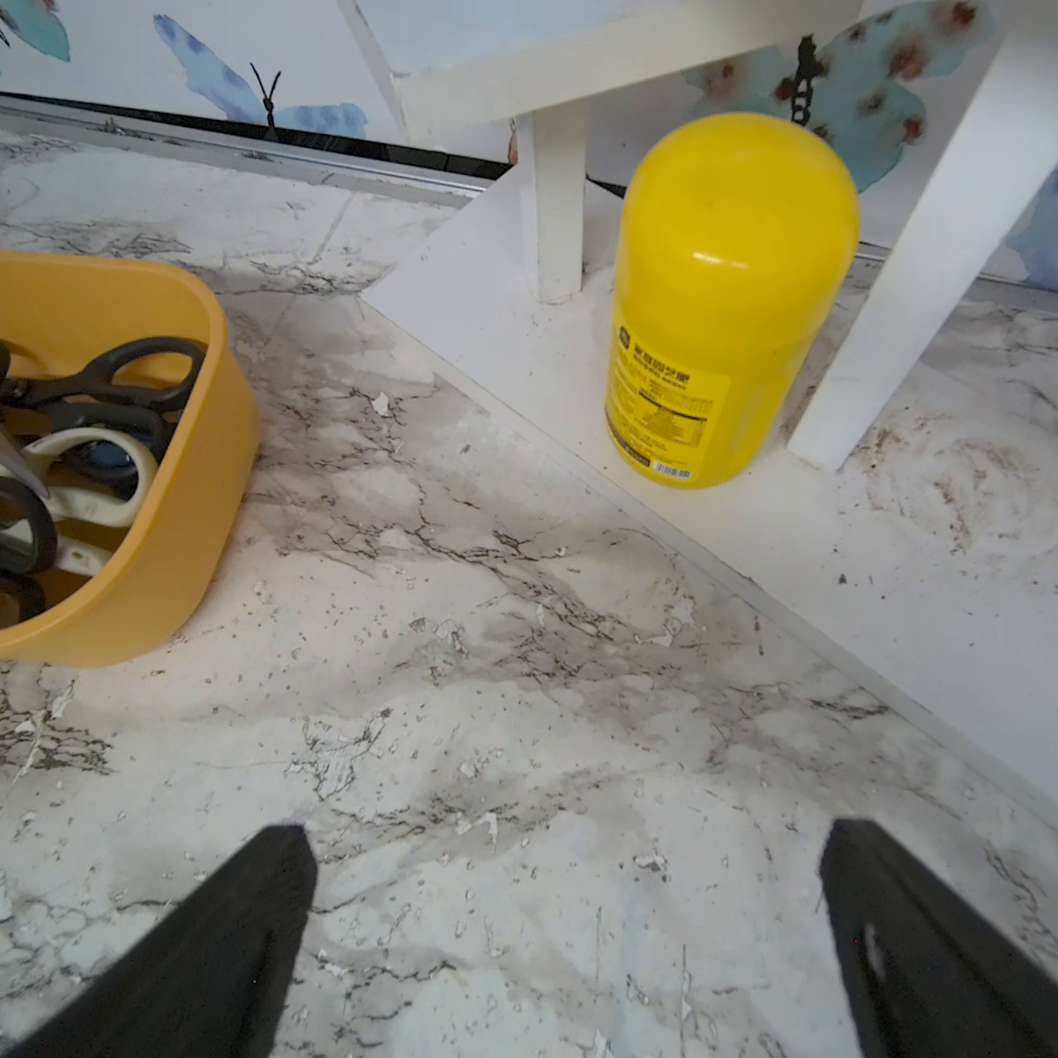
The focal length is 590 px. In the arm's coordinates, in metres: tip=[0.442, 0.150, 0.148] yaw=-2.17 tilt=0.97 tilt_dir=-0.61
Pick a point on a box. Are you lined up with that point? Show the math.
Box: pixel (177, 549)
Where the gripper would land if lowered vertically: (549, 873)
Offset right in the image ≈ -0.143 m
Offset up in the image ≈ 0.099 m
Image right, in the arm's axes = (cos(yaw), sin(yaw)) = (cos(-2.17), sin(-2.17)) = (-0.564, -0.826)
Image up, in the arm's axes = (-sin(yaw), cos(yaw)) = (0.826, -0.564)
Move = offset right × image right + offset up × image up = -0.143 × (-0.564, -0.826) + 0.099 × (0.826, -0.564) = (0.162, 0.062) m
Target = tip + move = (0.442, 0.150) + (0.162, 0.062) = (0.604, 0.212) m
Length of the move = √(0.162² + 0.062²) = 0.173 m
Lined up (within 0.02 m)? 0.173 ≥ 0.02, so no
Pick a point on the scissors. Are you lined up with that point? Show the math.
Scissors: pixel (3, 459)
Where the gripper would land if lowered vertically: (549, 873)
Offset right in the image ≈ -0.223 m
Offset up in the image ≈ 0.135 m
Image right, in the arm's axes = (cos(yaw), sin(yaw)) = (cos(-2.17), sin(-2.17)) = (-0.564, -0.826)
Image up, in the arm's axes = (-sin(yaw), cos(yaw)) = (0.826, -0.564)
Move = offset right × image right + offset up × image up = -0.223 × (-0.564, -0.826) + 0.135 × (0.826, -0.564) = (0.237, 0.108) m
Target = tip + move = (0.442, 0.150) + (0.237, 0.108) = (0.679, 0.258) m
Length of the move = √(0.237² + 0.108²) = 0.260 m
Lined up (within 0.02 m)? 0.260 ≥ 0.02, so no
